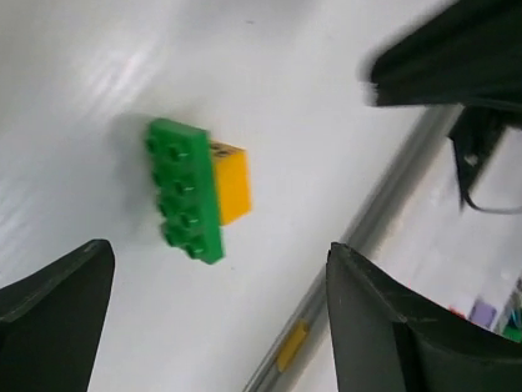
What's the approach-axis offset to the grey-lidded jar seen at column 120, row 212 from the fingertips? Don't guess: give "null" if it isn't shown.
null
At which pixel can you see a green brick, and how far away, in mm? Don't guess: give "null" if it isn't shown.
column 184, row 206, 221 millimetres
